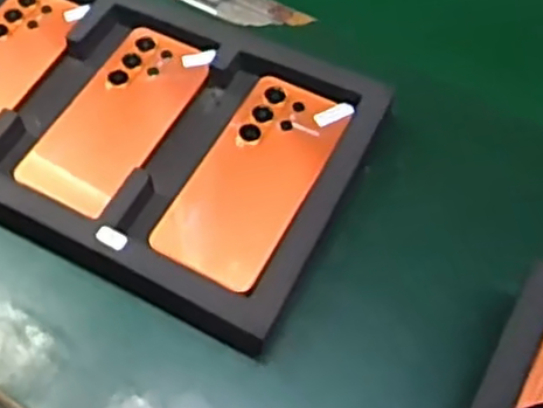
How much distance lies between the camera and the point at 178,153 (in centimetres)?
57.3

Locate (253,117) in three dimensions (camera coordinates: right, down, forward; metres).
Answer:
(-0.013, -0.065, 0.580)

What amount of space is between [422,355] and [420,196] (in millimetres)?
127

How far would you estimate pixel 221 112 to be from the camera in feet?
1.959

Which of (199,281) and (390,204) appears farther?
(390,204)

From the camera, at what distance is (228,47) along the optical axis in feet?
1.963

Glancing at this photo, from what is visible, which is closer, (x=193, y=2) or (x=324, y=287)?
(x=324, y=287)

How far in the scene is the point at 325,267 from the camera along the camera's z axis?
21.09 inches

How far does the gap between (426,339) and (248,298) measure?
12.0 cm

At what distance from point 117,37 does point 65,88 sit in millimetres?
64

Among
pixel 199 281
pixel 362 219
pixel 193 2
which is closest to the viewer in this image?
pixel 199 281

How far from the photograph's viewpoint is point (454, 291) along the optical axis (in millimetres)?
552

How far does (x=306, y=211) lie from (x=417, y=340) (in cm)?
10.9

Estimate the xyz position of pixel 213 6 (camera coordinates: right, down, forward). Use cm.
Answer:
(-5.1, -17.3, 67.2)

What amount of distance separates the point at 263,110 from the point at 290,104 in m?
0.021

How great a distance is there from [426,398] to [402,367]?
2.3 cm

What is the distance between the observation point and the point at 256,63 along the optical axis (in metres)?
0.605

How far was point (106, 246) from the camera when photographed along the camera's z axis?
50.4 centimetres

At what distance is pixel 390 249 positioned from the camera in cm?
55.9

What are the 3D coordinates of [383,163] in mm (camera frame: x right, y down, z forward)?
(81, -30, 581)

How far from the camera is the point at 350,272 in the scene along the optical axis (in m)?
0.536

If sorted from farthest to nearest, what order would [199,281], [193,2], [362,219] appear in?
[193,2] → [362,219] → [199,281]
